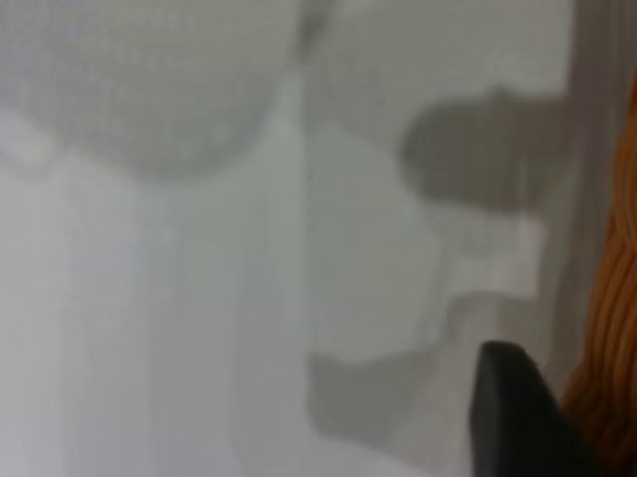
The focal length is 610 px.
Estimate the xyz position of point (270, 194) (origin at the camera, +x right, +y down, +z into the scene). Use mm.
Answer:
(-17, -16, 184)

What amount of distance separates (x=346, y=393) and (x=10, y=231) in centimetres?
12.5

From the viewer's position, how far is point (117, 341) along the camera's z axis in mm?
204

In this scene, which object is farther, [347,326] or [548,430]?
[347,326]

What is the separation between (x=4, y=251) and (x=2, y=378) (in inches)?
1.81

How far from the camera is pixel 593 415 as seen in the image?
11.4cm

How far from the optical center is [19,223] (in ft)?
0.677

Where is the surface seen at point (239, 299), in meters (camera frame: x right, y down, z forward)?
(-0.027, 0.017, 0.191)

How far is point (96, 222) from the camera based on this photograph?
19.9 cm

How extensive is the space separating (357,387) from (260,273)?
0.150 feet

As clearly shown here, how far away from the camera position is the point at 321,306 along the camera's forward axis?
0.607ft

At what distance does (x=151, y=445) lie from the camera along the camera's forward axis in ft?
0.679

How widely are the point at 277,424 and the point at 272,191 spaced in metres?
0.074

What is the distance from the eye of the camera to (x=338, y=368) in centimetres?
18.6

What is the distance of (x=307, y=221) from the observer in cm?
18.2

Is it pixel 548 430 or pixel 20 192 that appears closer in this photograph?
pixel 548 430

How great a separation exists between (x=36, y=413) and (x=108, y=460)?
0.103 ft

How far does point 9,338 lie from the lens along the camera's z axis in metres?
0.215

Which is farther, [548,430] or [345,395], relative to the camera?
[345,395]

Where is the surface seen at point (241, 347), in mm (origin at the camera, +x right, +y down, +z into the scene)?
(-27, 32, 193)

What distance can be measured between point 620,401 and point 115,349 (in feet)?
0.512
